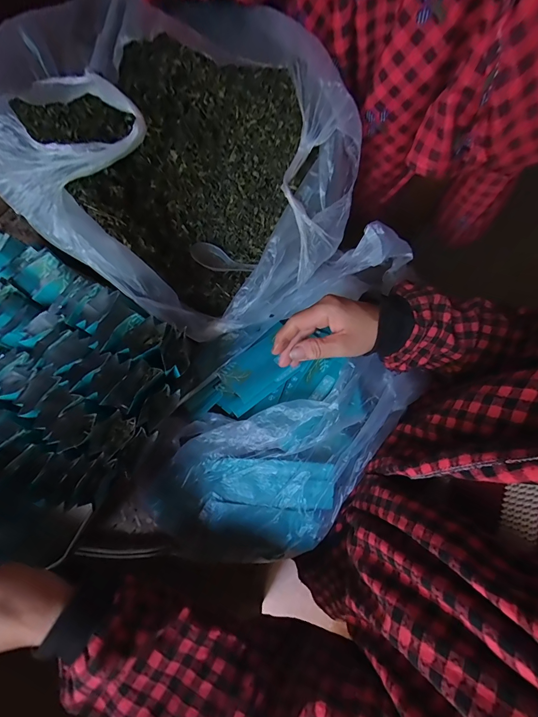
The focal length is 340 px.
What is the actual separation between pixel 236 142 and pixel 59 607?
0.495 meters

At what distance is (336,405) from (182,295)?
22.7cm

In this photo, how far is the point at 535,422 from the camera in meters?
0.230

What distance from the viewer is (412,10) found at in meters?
0.325

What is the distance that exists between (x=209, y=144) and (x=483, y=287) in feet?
3.833

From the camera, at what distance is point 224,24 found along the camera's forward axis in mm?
413

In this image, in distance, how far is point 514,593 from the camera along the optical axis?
0.177m

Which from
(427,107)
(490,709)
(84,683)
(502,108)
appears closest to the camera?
(490,709)

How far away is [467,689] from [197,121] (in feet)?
1.788

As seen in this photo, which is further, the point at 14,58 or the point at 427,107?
the point at 427,107

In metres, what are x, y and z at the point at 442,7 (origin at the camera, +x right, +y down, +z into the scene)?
(0.147, -0.293, 0.310)

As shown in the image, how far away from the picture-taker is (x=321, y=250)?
41.1cm

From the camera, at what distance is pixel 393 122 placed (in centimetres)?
40.7

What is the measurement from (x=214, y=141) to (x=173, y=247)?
131 mm

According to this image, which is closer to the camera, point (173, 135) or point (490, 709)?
point (490, 709)

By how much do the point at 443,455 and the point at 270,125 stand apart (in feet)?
1.308

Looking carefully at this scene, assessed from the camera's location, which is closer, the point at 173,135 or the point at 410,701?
the point at 410,701

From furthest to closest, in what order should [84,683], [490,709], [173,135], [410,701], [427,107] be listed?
1. [173,135]
2. [427,107]
3. [84,683]
4. [410,701]
5. [490,709]

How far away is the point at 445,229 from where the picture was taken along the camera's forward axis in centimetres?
63.2

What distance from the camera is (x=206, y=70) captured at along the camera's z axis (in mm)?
405

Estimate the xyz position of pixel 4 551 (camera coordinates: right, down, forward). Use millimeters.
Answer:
(-247, 183, 305)

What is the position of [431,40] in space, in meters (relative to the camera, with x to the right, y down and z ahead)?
(0.148, -0.284, 0.328)

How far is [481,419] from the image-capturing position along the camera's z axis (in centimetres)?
26.5
